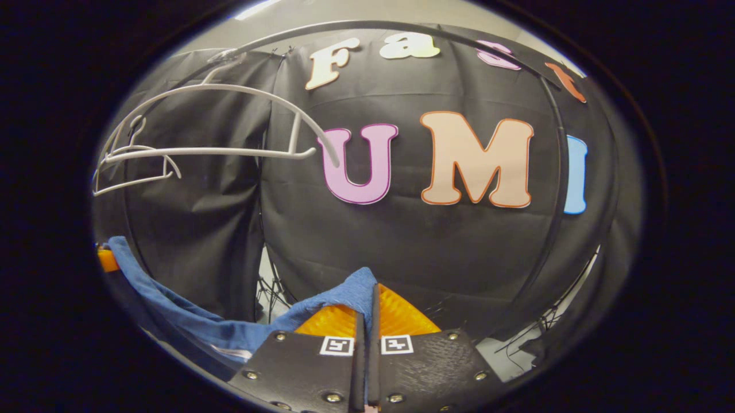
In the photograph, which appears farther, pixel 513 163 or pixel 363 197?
pixel 363 197

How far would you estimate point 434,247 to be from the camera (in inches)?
21.43

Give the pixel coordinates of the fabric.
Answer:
(171,313)

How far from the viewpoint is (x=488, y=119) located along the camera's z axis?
375 millimetres

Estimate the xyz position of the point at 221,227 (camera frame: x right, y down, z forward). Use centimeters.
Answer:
(-61.2, 7.6, 56.9)

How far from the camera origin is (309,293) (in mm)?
820

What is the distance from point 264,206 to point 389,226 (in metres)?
0.608

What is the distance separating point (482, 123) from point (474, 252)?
444 millimetres

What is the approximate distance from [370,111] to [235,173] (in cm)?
61.0

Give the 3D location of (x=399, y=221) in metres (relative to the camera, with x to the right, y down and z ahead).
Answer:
(0.096, 0.038, 0.571)

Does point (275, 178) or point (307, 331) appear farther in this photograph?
point (275, 178)

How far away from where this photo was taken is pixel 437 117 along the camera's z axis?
0.408 metres

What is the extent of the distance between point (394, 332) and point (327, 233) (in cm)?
63.9

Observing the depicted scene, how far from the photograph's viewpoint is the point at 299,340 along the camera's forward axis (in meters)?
0.058

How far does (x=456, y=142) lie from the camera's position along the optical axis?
16.44 inches

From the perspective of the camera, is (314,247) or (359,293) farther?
(314,247)

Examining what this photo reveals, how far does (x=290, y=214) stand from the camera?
0.743m

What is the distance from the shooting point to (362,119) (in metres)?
0.533
